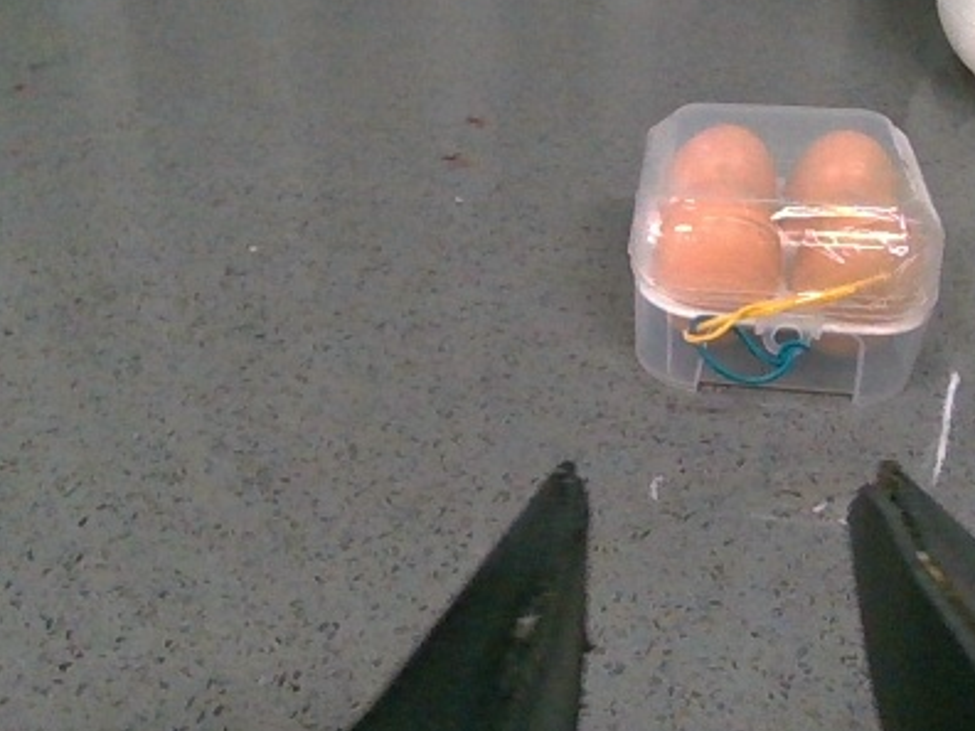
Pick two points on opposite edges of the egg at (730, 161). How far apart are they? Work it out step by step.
True size: about 3.5 cm
Edge pixels: (673, 161), (771, 161)
Size in pixels = 771 - 673 = 98 px
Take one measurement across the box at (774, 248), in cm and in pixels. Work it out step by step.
True size: about 9.9 cm
Edge pixels: (631, 237), (938, 262)
Size in pixels = sqrt((938 - 631)^2 + (262 - 237)^2) = 308 px
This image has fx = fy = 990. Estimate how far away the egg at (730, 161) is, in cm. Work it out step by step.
Distance = focal length * true size / size in pixels = 990 * 3.5 / 98 = 35.4 cm
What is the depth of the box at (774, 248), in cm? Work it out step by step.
Distance = focal length * true size / size in pixels = 990 * 9.9 / 308 = 31.8 cm
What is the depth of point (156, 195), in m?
0.424
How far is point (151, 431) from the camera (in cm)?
29.9
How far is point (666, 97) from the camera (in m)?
0.548
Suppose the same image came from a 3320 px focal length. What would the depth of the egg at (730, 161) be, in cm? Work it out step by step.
Distance = focal length * true size / size in pixels = 3320 * 3.5 / 98 = 118.6 cm
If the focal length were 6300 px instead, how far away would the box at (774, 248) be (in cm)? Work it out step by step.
Distance = focal length * true size / size in pixels = 6300 * 9.9 / 308 = 202.5 cm
